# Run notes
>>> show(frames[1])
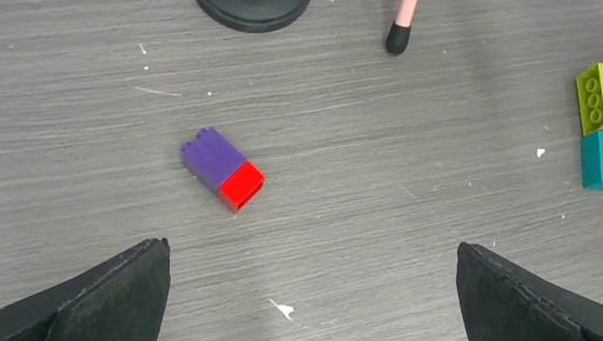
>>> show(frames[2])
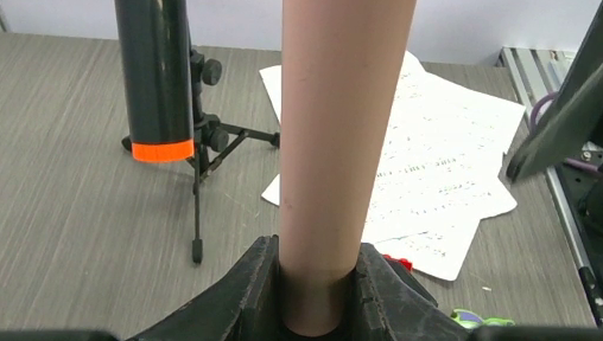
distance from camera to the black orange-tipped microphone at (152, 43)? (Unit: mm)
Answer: 259 mm
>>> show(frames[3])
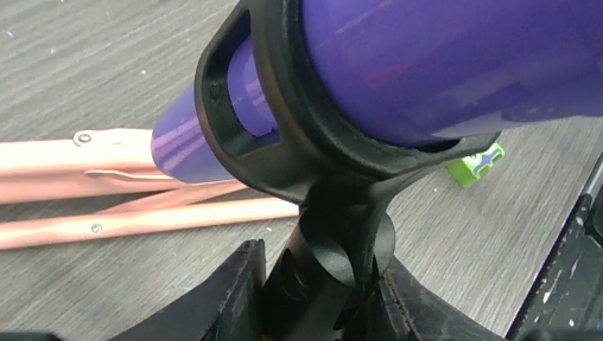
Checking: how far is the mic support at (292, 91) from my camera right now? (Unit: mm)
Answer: 82 mm
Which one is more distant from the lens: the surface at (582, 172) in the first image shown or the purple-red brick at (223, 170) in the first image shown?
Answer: The surface at (582, 172) in the first image shown
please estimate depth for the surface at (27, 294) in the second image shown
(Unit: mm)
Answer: 452 mm
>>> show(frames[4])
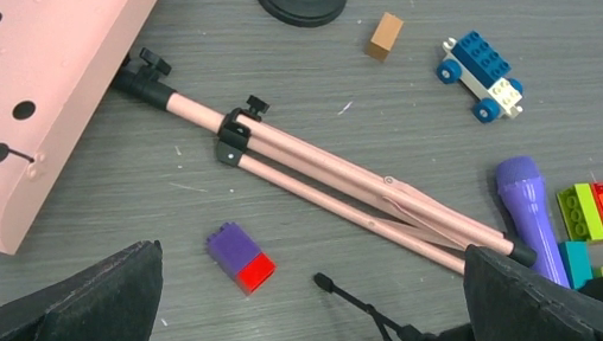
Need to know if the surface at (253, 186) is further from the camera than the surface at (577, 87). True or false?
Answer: False
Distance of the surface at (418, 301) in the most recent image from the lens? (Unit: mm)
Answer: 501 mm
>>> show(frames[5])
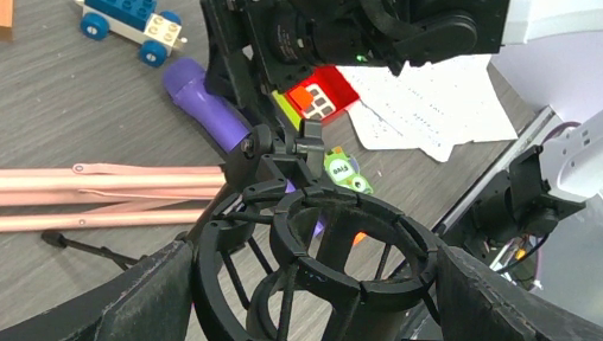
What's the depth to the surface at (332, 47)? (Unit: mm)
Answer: 391 mm
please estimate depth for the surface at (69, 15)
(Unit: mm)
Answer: 555 mm
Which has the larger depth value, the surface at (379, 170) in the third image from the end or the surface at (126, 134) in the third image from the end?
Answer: The surface at (126, 134) in the third image from the end
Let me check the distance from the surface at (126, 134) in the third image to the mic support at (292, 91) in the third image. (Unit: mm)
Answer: 219 mm
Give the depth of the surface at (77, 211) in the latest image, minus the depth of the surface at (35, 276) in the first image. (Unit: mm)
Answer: 93 mm
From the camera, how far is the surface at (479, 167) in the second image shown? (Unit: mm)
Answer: 577 mm
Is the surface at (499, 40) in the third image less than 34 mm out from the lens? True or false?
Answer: False
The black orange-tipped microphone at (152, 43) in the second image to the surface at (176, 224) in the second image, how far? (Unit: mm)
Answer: 280 mm
